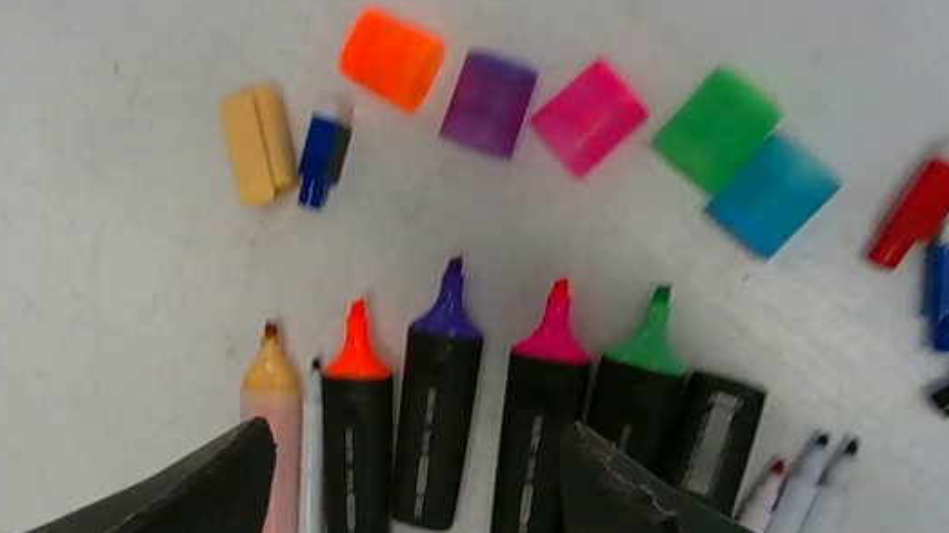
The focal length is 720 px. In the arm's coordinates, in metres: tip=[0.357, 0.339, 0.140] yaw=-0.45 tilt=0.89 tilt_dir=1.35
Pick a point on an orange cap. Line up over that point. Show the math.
Orange cap: at (393, 59)
Going straight down, the gripper lands at: (505, 402)
Gap right in the picture ≈ -0.040 m
Gap up in the picture ≈ 0.120 m
Picture right, in the arm's axes = (cos(yaw), sin(yaw)) = (cos(-0.45), sin(-0.45)) = (0.900, -0.435)
Picture up, in the arm's axes = (-sin(yaw), cos(yaw)) = (0.435, 0.900)
Move = gap right * picture right + gap up * picture up = -0.040 * (0.900, -0.435) + 0.120 * (0.435, 0.900) = (0.016, 0.125) m
Goal = tip + move = (0.357, 0.339) + (0.016, 0.125) = (0.373, 0.464) m
Distance to move = sqrt(0.016^2 + 0.125^2) = 0.126 m
Lined up before moving (within 0.02 m)? 0.126 >= 0.02, so no
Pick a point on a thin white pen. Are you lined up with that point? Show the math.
Thin white pen: at (311, 522)
Going straight down, the gripper lands at: (505, 402)
Gap right in the picture ≈ -0.081 m
Gap up in the picture ≈ -0.051 m
Picture right, in the arm's axes = (cos(yaw), sin(yaw)) = (cos(-0.45), sin(-0.45)) = (0.900, -0.435)
Picture up, in the arm's axes = (-sin(yaw), cos(yaw)) = (0.435, 0.900)
Move = gap right * picture right + gap up * picture up = -0.081 * (0.900, -0.435) + (-0.051) * (0.435, 0.900) = (-0.095, -0.011) m
Goal = tip + move = (0.357, 0.339) + (-0.095, -0.011) = (0.262, 0.328) m
Distance to move = sqrt((-0.095)^2 + (-0.011)^2) = 0.096 m
Lined up (within 0.02 m)? 0.096 >= 0.02, so no
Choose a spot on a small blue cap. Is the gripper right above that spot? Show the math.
Small blue cap: at (784, 186)
Going straight down, the gripper lands at: (505, 402)
Gap right in the picture ≈ 0.086 m
Gap up in the picture ≈ 0.069 m
Picture right, in the arm's axes = (cos(yaw), sin(yaw)) = (cos(-0.45), sin(-0.45)) = (0.900, -0.435)
Picture up, in the arm's axes = (-sin(yaw), cos(yaw)) = (0.435, 0.900)
Move = gap right * picture right + gap up * picture up = 0.086 * (0.900, -0.435) + 0.069 * (0.435, 0.900) = (0.107, 0.025) m
Goal = tip + move = (0.357, 0.339) + (0.107, 0.025) = (0.464, 0.364) m
Distance to move = sqrt(0.107^2 + 0.025^2) = 0.110 m
Lined up (within 0.02 m)? 0.110 >= 0.02, so no
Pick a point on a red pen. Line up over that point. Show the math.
Red pen: at (919, 215)
Going straight down, the gripper lands at: (505, 402)
Gap right in the picture ≈ 0.124 m
Gap up in the picture ≈ 0.059 m
Picture right, in the arm's axes = (cos(yaw), sin(yaw)) = (cos(-0.45), sin(-0.45)) = (0.900, -0.435)
Picture up, in the arm's axes = (-sin(yaw), cos(yaw)) = (0.435, 0.900)
Move = gap right * picture right + gap up * picture up = 0.124 * (0.900, -0.435) + 0.059 * (0.435, 0.900) = (0.137, -0.001) m
Goal = tip + move = (0.357, 0.339) + (0.137, -0.001) = (0.494, 0.338) m
Distance to move = sqrt(0.137^2 + (-0.001)^2) = 0.137 m
Lined up before moving (within 0.02 m)? 0.137 >= 0.02, so no
